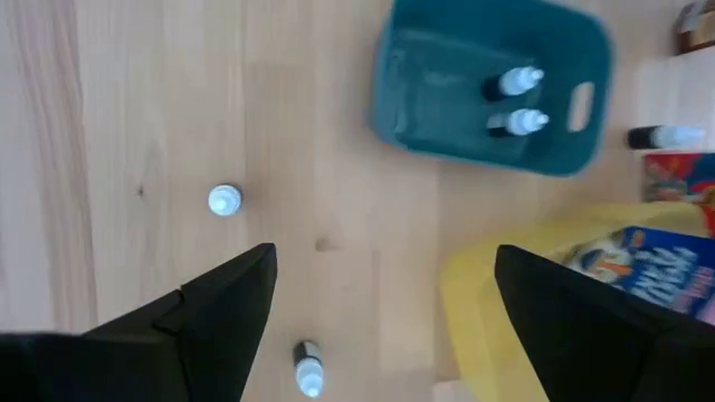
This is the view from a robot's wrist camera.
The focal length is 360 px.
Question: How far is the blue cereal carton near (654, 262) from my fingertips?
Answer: About 210 millimeters.

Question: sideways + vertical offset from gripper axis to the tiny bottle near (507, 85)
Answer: Right 93 millimeters; up 41 millimeters.

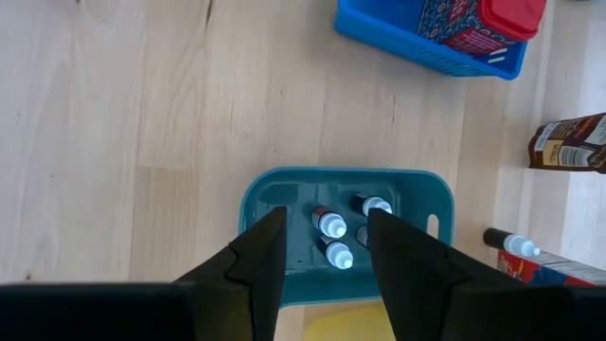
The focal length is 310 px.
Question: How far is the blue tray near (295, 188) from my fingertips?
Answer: About 148 millimeters.

